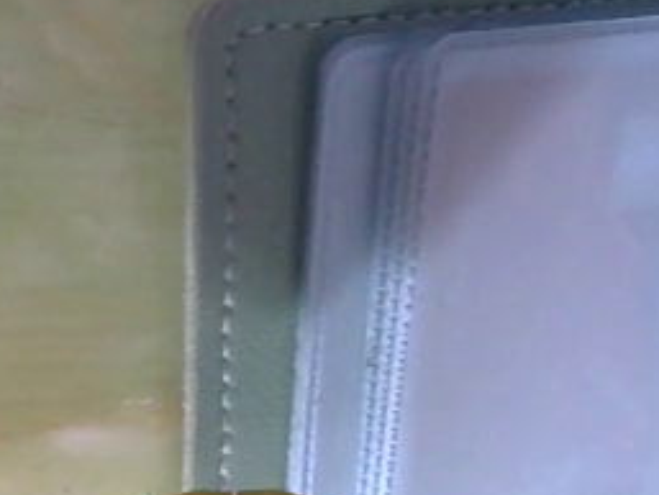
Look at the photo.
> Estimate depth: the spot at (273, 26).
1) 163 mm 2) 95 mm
2
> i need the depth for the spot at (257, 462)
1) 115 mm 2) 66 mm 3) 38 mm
1
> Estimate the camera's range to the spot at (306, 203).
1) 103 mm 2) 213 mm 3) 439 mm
1
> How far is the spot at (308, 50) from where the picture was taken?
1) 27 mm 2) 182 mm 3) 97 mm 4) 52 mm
3
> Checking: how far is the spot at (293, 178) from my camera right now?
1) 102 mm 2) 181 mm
1
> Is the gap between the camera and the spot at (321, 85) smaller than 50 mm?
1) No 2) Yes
1
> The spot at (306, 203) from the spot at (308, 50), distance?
16 mm
